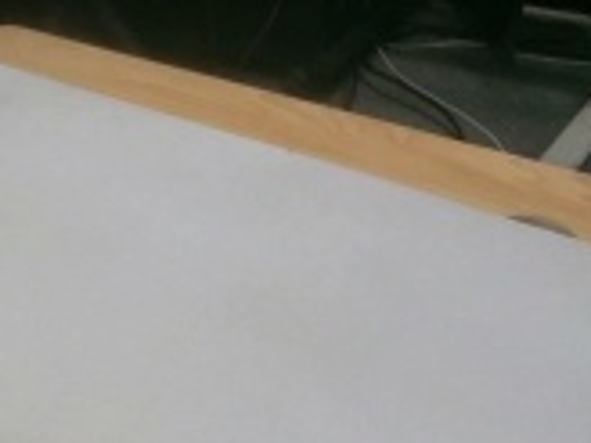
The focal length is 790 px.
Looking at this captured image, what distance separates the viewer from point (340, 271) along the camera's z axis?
0.42m

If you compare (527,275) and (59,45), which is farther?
(59,45)

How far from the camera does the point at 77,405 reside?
1.121 feet

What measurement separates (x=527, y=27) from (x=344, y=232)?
193.6cm

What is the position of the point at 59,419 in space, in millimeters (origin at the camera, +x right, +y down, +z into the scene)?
(-105, 88, 335)

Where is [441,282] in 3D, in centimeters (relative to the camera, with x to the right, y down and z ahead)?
(7.1, 3.1, 41.6)

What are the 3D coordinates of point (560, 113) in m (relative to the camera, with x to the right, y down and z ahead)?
(0.567, -0.237, 1.846)

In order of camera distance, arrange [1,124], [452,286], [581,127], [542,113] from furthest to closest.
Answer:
1. [542,113]
2. [581,127]
3. [1,124]
4. [452,286]

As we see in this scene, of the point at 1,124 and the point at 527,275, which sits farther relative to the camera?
the point at 1,124

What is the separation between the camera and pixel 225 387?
0.35 metres

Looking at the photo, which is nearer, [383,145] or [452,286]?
[452,286]

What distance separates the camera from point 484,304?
403 millimetres

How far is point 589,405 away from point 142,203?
10.22 inches

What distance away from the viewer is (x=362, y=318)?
0.39 meters

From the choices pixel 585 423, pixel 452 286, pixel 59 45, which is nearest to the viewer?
pixel 585 423

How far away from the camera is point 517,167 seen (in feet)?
1.77

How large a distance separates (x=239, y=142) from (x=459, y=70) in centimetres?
159.3

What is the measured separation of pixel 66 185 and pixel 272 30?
134.1cm

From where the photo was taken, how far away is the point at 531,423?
1.130 feet

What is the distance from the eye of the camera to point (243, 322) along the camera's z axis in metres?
0.39

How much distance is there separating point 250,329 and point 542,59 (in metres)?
1.84

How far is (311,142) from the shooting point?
565 millimetres

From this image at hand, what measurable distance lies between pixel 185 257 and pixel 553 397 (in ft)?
0.63
